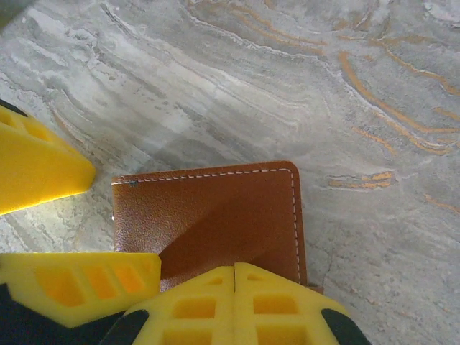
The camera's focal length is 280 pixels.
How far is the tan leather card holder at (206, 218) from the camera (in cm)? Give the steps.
Physical size: about 7.3 cm
Opposite edges: (114, 237), (302, 222)
Size in the image = sqrt((302 - 114)^2 + (237 - 222)^2) = 189 px
Depth = focal length * physical size / size in the image = 280 * 7.3 / 189 = 10.8 cm
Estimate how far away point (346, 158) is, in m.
0.11
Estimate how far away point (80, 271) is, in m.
0.07
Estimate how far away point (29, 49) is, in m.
0.14
